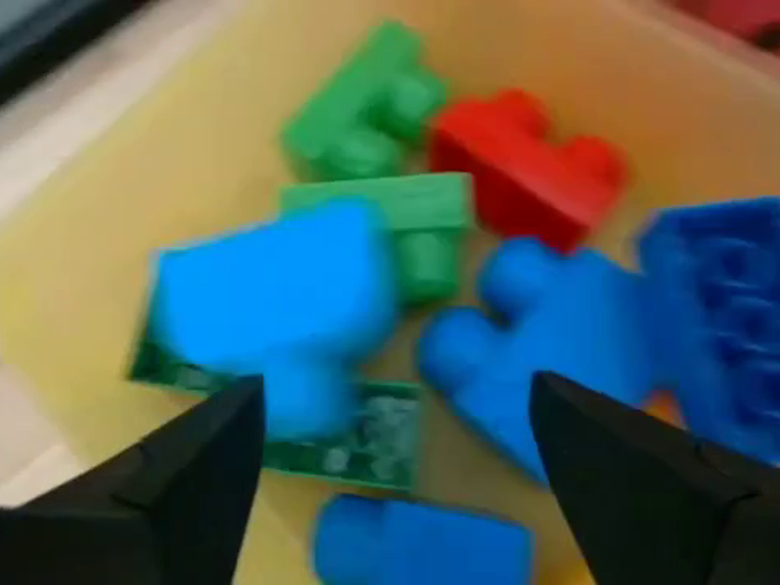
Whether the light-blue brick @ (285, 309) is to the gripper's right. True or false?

False

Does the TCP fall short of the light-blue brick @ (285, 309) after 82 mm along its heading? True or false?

False

